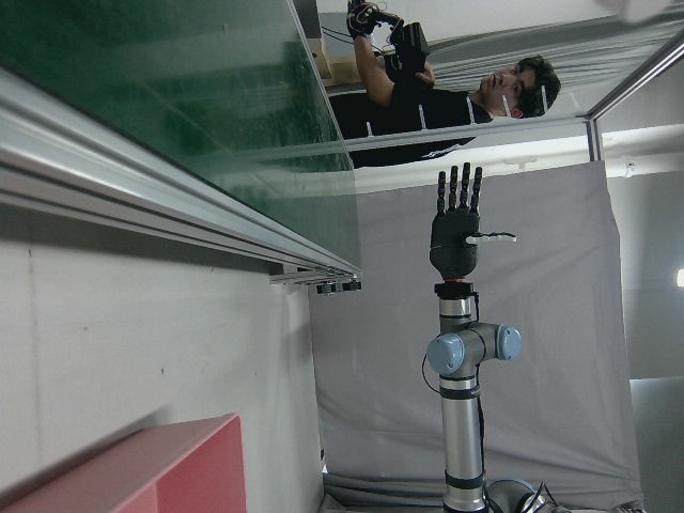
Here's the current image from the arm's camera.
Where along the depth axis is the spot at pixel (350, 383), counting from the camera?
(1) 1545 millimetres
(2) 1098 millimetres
(1)
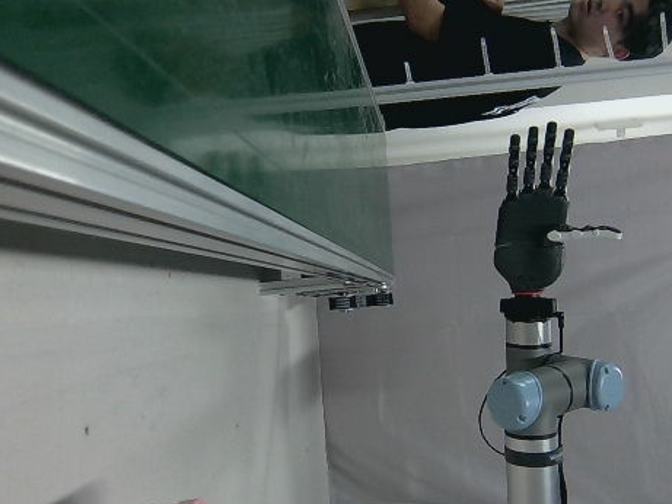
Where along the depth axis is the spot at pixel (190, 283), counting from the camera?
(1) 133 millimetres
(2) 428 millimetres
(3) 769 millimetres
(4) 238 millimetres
(3)
